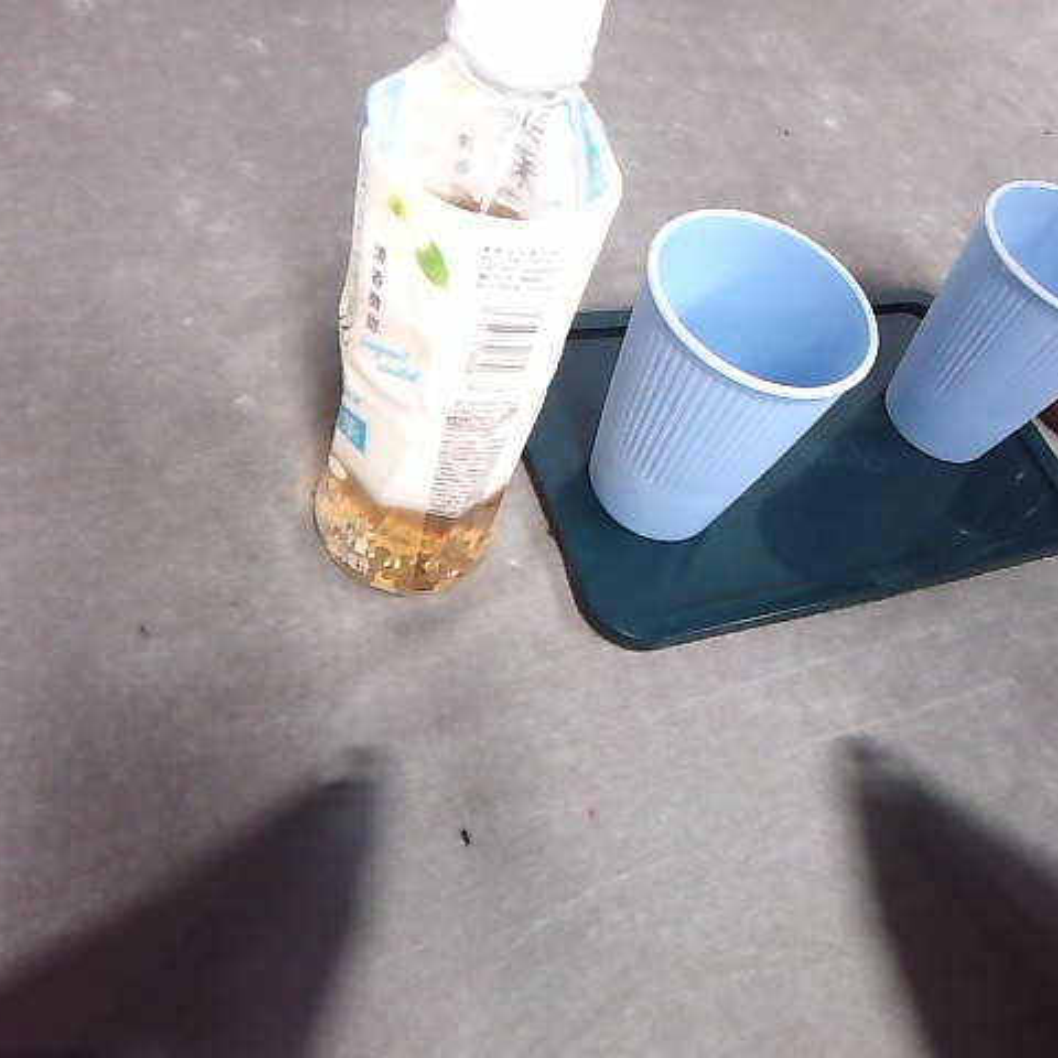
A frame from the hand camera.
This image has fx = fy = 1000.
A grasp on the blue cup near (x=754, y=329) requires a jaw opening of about 2.8 inches.
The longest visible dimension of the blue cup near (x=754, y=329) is 4.6 inches.
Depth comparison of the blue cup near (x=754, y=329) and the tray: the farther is the tray.
